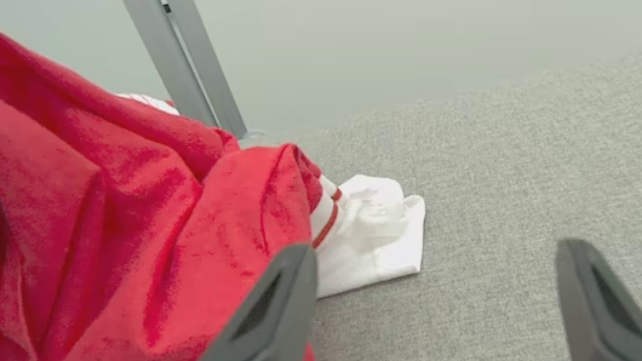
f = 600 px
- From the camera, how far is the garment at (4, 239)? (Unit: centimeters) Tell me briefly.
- 19.9 cm.
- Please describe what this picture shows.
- A crumpled red fabric item and a piece of white material lie on a grey textured surface in front of a pale background, with the dark fingers of a gripper visible at the bottom and right.
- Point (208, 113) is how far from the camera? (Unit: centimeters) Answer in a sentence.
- Point (208, 113) sits about 80.1 cm away.
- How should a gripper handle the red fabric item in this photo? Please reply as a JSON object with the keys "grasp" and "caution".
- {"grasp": "Pinch a raised fold of the fabric between the fingers and lift slowly.", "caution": "The fabric is soft and may drape or snag, so avoid dragging neighbouring items along with it."}
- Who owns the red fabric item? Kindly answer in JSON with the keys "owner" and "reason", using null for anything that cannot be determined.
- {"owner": null, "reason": "The photo does not show who owns the item."}
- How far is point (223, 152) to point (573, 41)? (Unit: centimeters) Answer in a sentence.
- I get 62.1 cm.
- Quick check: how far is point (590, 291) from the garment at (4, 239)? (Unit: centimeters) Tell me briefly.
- Close to 17.7 cm.
